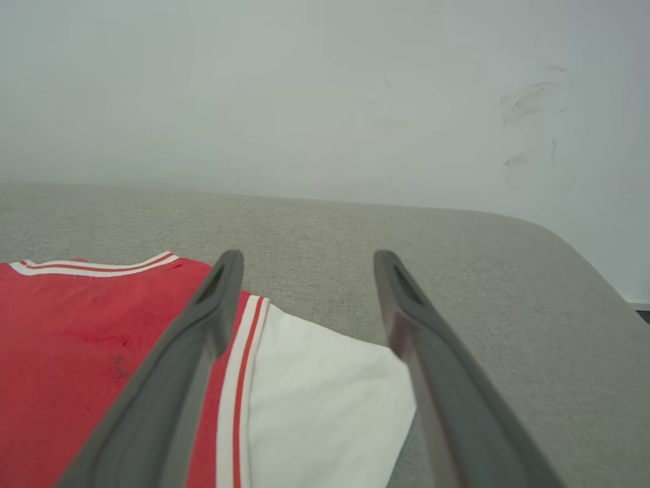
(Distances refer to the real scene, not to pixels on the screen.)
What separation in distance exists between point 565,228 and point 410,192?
1.017 feet

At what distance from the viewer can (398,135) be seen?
54.2cm

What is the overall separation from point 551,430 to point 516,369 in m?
0.044

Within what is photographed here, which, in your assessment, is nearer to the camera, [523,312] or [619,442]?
[619,442]

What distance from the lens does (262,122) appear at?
53.0 centimetres

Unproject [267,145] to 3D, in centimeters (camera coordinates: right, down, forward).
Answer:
(-9.7, -16.7, 55.3)

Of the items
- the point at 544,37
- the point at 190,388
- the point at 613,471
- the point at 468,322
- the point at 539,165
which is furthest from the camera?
the point at 539,165

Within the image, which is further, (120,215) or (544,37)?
(544,37)

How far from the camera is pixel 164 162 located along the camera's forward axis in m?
0.570

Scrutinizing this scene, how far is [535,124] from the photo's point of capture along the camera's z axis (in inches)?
20.86

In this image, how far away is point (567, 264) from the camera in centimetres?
37.6

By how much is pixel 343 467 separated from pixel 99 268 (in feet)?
0.818

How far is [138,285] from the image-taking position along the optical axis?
0.823ft

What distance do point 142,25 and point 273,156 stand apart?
26.6 cm

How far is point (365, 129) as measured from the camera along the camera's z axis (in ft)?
1.765

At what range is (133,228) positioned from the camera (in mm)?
338

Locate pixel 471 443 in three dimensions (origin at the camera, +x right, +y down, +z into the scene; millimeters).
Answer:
(26, 35, 59)

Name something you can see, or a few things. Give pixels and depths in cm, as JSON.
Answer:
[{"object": "wall", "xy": [212, 89], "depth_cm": 50.0}]
